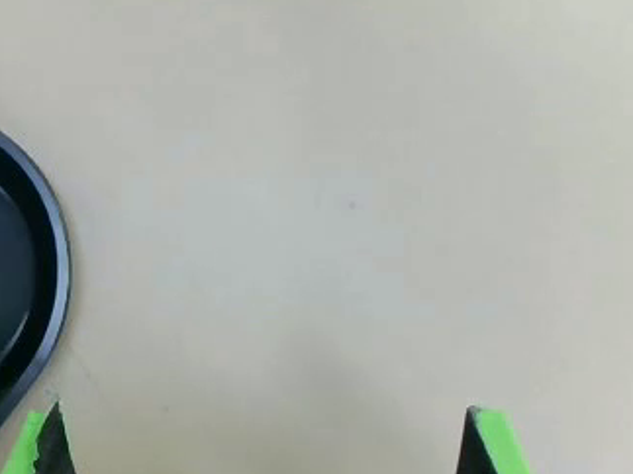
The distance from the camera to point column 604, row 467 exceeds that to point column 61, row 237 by 4.5 centimeters.
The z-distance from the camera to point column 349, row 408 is 25.5 centimeters.
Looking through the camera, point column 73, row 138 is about 24.6 centimeters away.
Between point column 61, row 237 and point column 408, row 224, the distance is 12.8 centimeters.
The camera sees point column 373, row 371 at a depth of 25.9 centimeters.
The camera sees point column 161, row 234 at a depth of 24.8 centimeters.
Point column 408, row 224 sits 26.9 centimeters from the camera.
